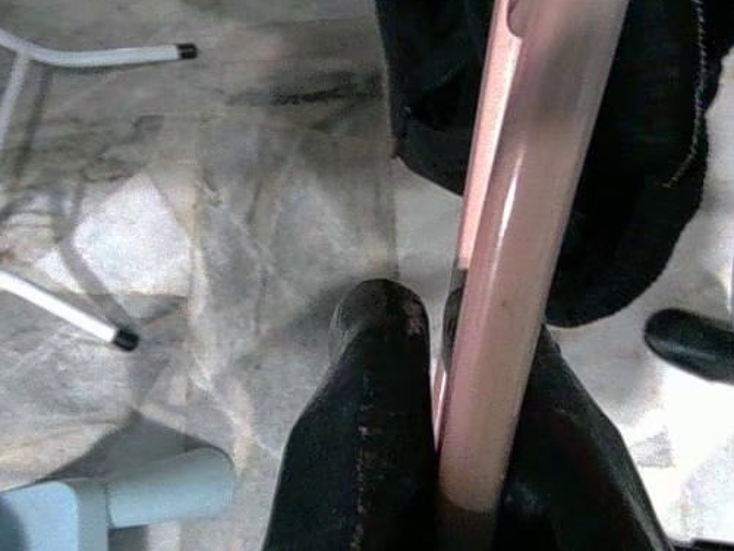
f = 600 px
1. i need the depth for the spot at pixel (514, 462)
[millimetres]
Maybe 59 mm.
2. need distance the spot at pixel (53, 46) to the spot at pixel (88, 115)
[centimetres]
Roughly 17.8 cm.
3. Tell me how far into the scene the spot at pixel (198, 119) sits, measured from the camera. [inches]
The camera is 37.8 in from the spot at pixel (198, 119).
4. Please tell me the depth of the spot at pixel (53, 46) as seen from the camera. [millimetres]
Somewhere near 1068 mm.
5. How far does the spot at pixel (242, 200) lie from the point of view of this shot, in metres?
Roughly 0.903 m from the viewpoint.
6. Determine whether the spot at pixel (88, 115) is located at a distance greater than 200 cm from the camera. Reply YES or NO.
NO
